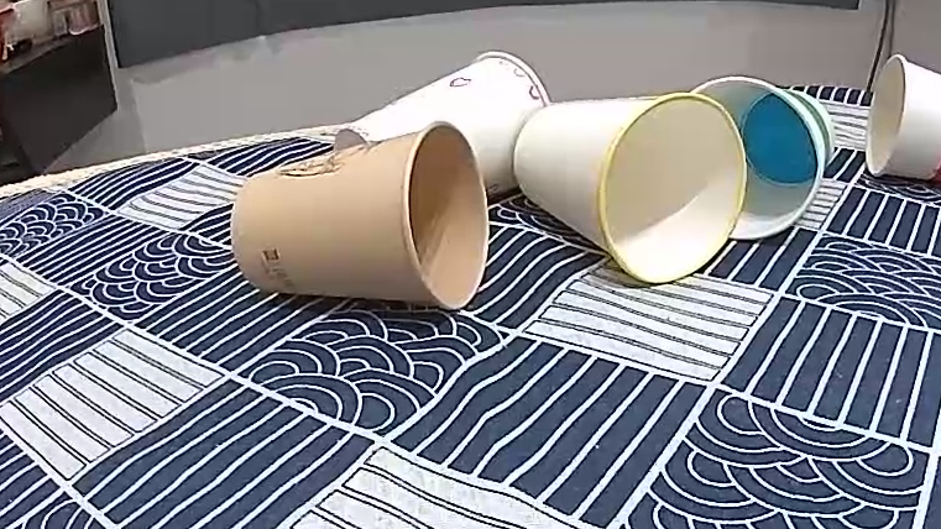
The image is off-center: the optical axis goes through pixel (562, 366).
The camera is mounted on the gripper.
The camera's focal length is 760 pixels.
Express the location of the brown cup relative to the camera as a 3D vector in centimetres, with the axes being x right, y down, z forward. [-6.0, -4.1, 24.7]
